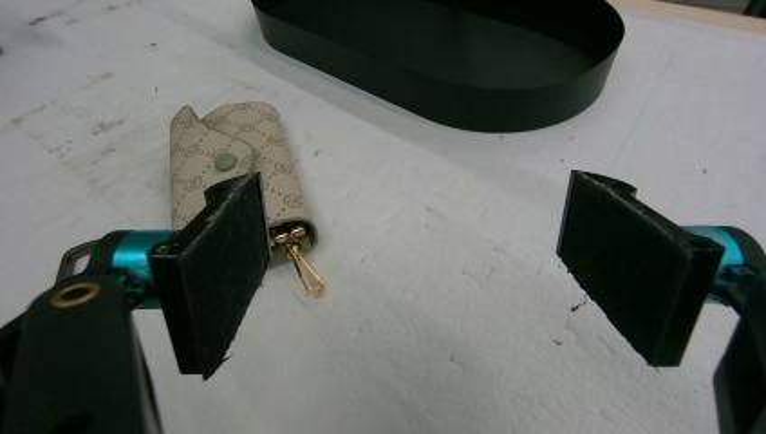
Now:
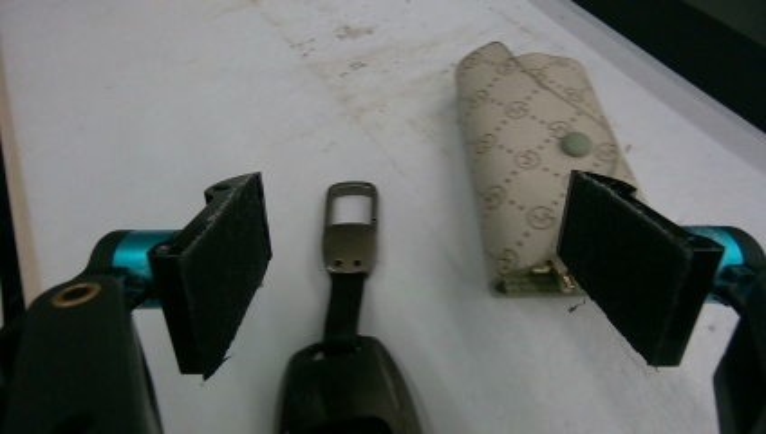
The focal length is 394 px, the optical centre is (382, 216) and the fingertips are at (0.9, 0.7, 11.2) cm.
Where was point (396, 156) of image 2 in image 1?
[132, 212]
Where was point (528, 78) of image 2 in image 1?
[202, 126]
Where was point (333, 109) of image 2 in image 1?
[82, 191]
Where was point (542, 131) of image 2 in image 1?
[207, 160]
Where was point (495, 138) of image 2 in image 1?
[176, 175]
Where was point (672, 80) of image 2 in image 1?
[358, 95]
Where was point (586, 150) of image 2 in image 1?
[233, 165]
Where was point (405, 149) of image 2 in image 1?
[141, 204]
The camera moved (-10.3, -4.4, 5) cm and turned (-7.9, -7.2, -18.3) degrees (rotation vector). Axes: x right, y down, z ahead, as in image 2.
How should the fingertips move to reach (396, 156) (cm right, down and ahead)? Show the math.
Same point in image 1: (132, 212)
Lens distortion: small
Corrected for the turn = (132, 212) rotated by (7.9, 7.2, 18.3) degrees = (212, 92)
Disparity in x = 212 - 396 = -184 px
Pixels from centre = 212 - 382 = -170 px
Depth = (focal length * move right - pixels from centre * move ahead) / disparity = (394 * (-10.3) - (-170) * 5) / (-184) = (-4058.2 - (-850)) / (-184) = -3208.2 / (-184) = 17.4 cm
Right of the camera = (x - centre x) * depth / focal length = (396 - 382) * 17.4 / 394 = 0.6 cm
Down from the camera = (y - centre y) * depth / focal length = (156 - 216) * 17.4 / 394 = -2.6 cm
Offset = (right, down, depth) - fingertips = (0.6, -2.6, 17.4) - (0.9, 0.7, 11.2) = (-0.3, -3.3, 6.2) cm
Would the fingertips close on that exact spot? no
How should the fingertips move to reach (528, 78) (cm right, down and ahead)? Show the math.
Same point in image 1: (202, 126)
Lens distortion: small
Corrected for the turn = (202, 126) rotated by (7.9, 7.2, 18.3) degrees = (296, 27)
Disparity in x = 296 - 528 = -232 px
Pixels from centre = 296 - 382 = -86 px
Depth = (focal length * move right - pixels from centre * move ahead) / disparity = (394 * (-10.3) - (-86) * 5) / (-232) = (-4058.2 - (-430)) / (-232) = -3628.2 / (-232) = 15.6 cm
Right of the camera = (x - centre x) * depth / focal length = (528 - 382) * 15.6 / 394 = 5.8 cm
Down from the camera = (y - centre y) * depth / focal length = (78 - 216) * 15.6 / 394 = -5.5 cm
Offset = (right, down, depth) - fingertips = (5.8, -5.5, 15.6) - (0.9, 0.7, 11.2) = (4.9, -6.2, 4.4) cm
Would the fingertips close on that exact spot? no
